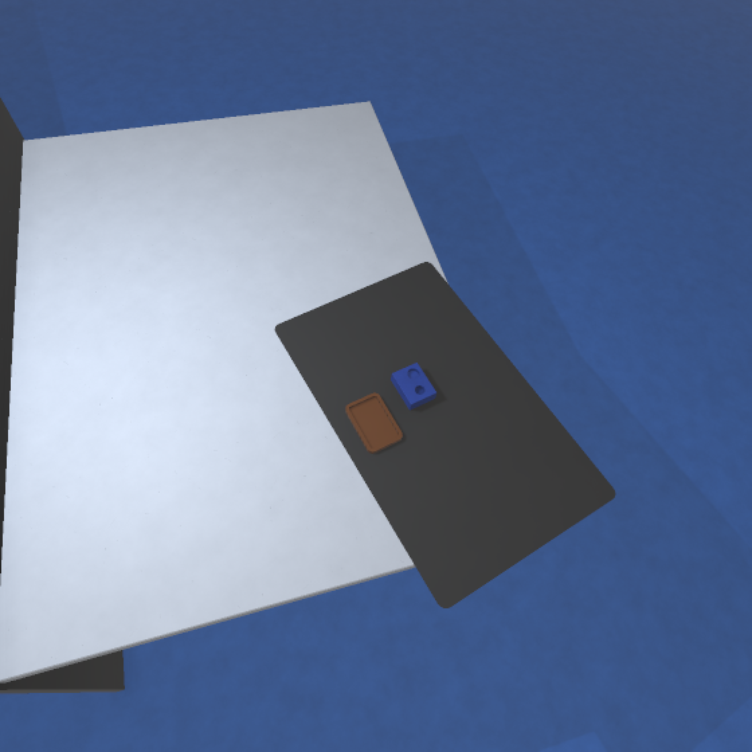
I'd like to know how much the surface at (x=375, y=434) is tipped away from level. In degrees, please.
1°.
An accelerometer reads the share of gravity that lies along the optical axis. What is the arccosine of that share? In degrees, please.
30°.
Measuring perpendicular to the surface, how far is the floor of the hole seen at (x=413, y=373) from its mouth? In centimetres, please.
1.0 centimeters.
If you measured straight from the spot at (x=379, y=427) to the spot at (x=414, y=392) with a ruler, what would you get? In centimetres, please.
10.2 centimeters.
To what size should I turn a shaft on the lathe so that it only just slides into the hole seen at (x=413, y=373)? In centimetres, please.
2.6 centimeters.
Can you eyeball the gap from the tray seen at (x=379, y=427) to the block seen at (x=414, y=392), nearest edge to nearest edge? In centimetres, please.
4.2 centimeters.
